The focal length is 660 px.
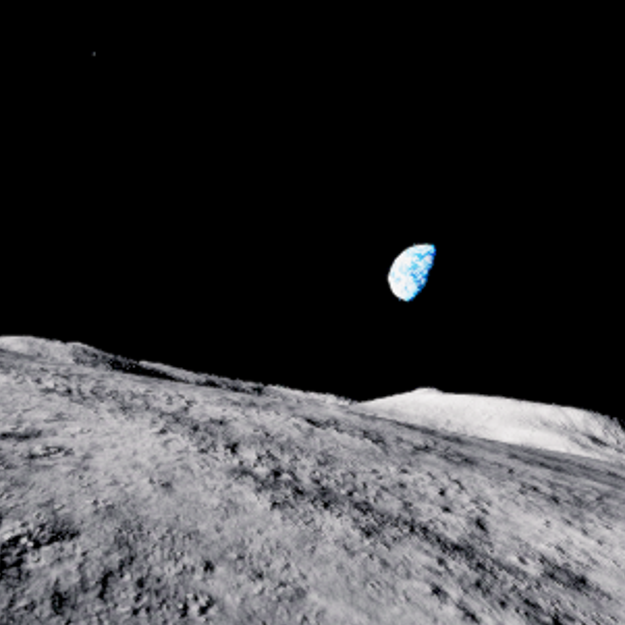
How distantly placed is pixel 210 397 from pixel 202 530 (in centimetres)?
4813

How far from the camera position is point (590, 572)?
82.2ft

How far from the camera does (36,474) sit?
22.7 m

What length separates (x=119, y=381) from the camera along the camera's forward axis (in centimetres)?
6881

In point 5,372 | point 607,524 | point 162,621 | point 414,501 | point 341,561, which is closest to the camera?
point 162,621

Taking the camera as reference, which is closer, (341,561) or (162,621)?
(162,621)

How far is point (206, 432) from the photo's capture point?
41.0m

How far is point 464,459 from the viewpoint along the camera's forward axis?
182 ft

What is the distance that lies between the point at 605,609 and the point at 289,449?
22.4m

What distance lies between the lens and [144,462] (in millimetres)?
28453

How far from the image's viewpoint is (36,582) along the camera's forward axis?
1392cm

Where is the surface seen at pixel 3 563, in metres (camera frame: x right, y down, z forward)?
(-7.53, 6.14, 14.45)

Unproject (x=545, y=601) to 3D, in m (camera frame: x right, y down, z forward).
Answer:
(7.04, 9.03, 20.57)

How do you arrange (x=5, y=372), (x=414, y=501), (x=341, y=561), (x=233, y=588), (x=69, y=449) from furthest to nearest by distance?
(x=5, y=372)
(x=414, y=501)
(x=69, y=449)
(x=341, y=561)
(x=233, y=588)

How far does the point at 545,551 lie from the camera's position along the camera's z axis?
88.4ft

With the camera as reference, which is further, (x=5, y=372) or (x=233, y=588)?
(x=5, y=372)

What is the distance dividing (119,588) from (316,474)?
1987 cm

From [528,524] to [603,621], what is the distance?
12214 millimetres

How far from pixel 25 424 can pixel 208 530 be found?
1649 cm

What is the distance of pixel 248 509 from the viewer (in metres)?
24.0

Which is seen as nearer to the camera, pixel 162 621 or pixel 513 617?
pixel 162 621

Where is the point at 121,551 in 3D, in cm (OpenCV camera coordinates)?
(-528, 667, 1701)

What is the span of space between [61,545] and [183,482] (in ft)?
32.0
